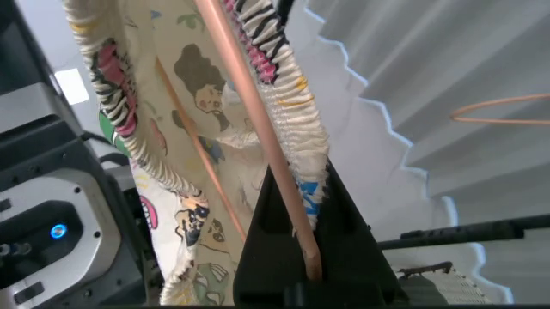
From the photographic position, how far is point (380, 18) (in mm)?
1218

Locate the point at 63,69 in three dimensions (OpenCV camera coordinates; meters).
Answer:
(-0.845, -0.343, 1.122)

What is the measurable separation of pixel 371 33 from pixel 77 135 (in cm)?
129.4

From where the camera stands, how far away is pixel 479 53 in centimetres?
93.7

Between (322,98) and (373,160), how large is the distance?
15.13 inches

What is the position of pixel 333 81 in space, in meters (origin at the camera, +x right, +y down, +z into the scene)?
(0.323, -0.370, 1.419)

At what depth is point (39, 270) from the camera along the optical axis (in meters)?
0.30

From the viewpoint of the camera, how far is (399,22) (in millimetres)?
1150

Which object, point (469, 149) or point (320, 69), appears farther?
point (320, 69)

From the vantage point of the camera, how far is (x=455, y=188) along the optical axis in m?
1.15

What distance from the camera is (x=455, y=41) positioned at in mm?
998

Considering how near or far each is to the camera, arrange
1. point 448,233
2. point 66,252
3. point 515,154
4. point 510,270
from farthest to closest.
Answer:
point 510,270 → point 515,154 → point 448,233 → point 66,252

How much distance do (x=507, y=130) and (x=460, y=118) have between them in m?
0.15

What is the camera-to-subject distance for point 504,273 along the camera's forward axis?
1145 millimetres

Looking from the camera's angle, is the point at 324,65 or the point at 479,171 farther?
the point at 324,65

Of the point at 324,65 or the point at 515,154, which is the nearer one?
the point at 515,154

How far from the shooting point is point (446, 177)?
3.931 ft

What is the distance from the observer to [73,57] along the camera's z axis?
1.15m

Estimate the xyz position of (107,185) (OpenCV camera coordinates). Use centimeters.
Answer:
(-21.1, 4.2, 35.8)

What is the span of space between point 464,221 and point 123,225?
1384mm

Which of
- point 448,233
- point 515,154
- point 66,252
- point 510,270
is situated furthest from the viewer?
point 510,270

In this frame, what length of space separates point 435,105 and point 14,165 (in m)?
1.30

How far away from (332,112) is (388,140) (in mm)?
312
